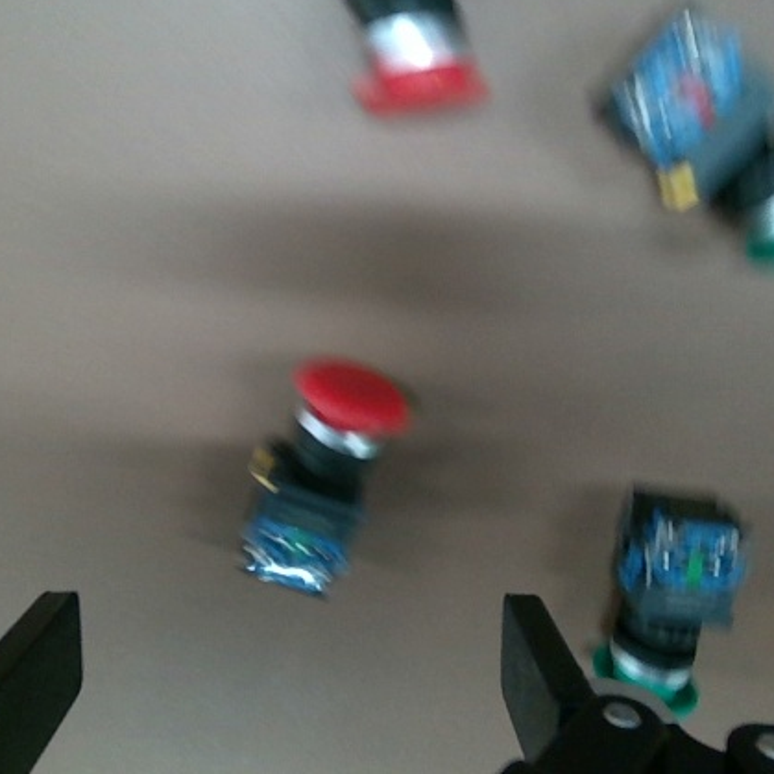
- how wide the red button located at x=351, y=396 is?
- 39 mm
